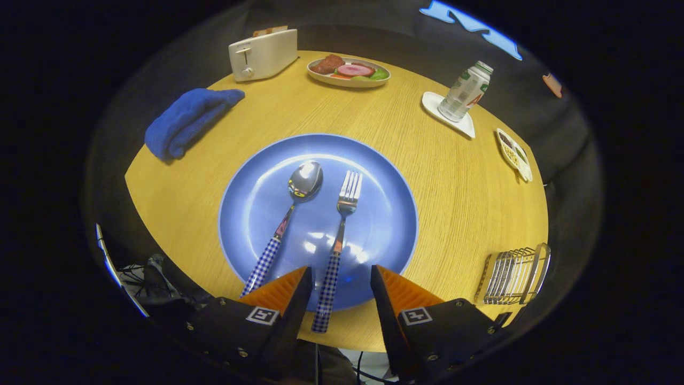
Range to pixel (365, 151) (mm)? 226
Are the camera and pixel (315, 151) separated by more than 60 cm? no
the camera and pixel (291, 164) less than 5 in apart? no
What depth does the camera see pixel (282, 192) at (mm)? 214
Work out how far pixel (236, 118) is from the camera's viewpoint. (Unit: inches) 10.5
